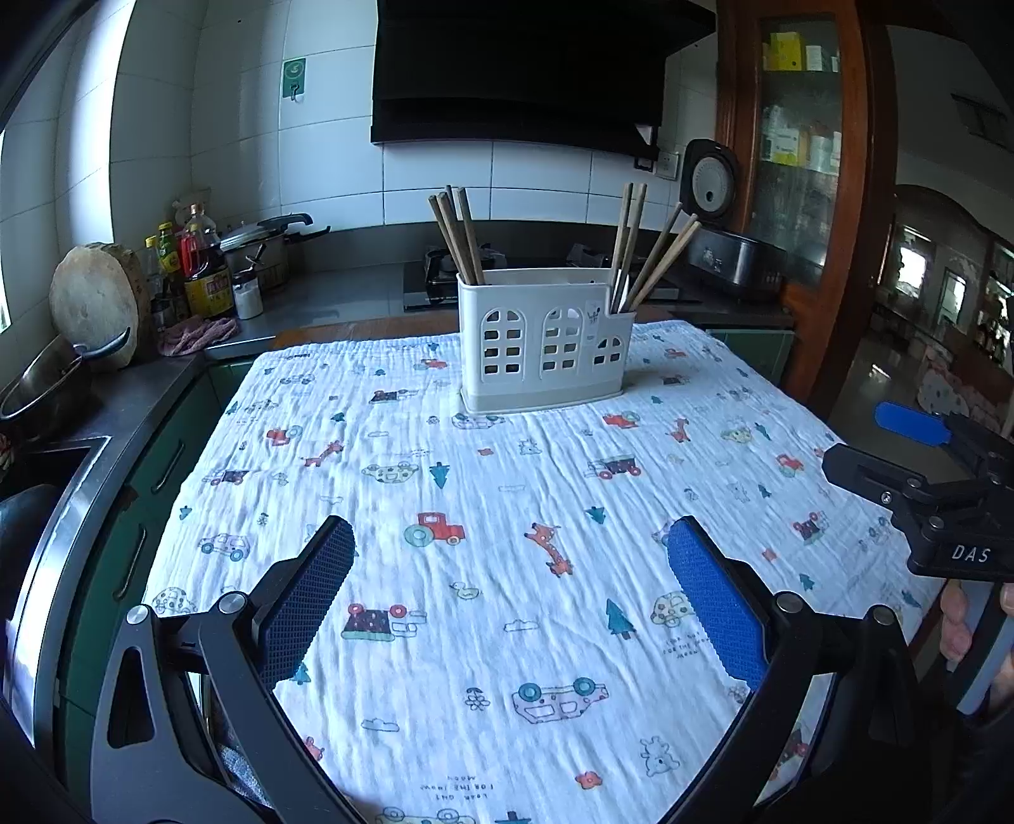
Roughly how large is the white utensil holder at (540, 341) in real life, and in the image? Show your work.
Physical size ≈ 15.6 cm
Edges: (545, 268), (549, 408)
Size in pixels = √((549 − 545)² + (408 − 268)²) = 140 px
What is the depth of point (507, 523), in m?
0.298
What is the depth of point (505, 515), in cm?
30.4
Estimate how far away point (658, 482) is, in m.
0.337
